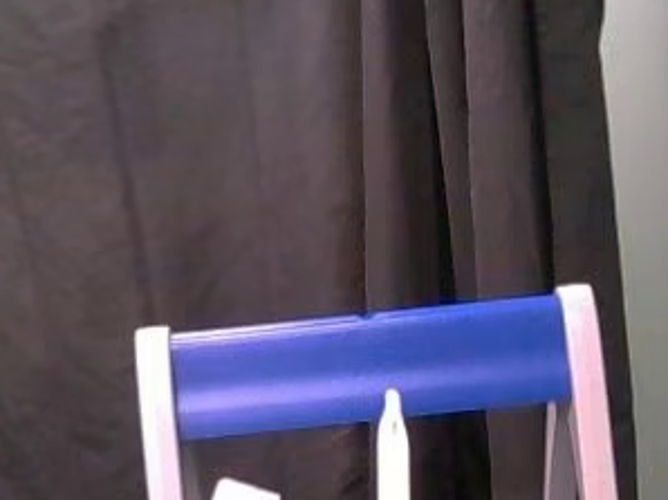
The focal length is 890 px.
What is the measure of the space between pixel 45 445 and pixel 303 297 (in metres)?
0.489

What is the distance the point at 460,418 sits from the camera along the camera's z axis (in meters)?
1.113

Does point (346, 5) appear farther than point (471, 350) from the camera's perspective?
Yes

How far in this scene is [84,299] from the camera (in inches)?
51.60

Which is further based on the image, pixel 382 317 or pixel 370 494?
pixel 370 494

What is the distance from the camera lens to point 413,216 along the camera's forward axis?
3.556 feet

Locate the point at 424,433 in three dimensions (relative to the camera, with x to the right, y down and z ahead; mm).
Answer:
(113, 230, 1085)

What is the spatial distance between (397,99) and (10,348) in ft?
2.332

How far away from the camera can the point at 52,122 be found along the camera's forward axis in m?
1.296

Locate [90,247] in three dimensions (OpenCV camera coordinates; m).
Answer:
(-0.354, -0.001, 1.300)

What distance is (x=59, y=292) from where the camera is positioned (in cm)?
131.9

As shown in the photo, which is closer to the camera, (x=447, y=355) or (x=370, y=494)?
(x=447, y=355)

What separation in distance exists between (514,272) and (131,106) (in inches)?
24.59

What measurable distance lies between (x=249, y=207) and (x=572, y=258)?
1.625 feet

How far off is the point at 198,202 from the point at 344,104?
0.839ft

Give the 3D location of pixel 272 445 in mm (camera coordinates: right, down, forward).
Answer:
(-85, 269, 1194)

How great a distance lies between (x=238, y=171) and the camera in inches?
48.89

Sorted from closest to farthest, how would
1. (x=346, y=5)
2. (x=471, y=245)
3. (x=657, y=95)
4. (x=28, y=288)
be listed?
1. (x=471, y=245)
2. (x=346, y=5)
3. (x=657, y=95)
4. (x=28, y=288)

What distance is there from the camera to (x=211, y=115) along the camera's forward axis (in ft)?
4.083

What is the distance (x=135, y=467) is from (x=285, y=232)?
435 millimetres

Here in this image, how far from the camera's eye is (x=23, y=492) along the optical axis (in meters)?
1.362

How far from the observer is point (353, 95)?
1.150m

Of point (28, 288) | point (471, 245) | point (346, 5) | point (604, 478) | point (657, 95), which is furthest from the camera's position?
point (28, 288)
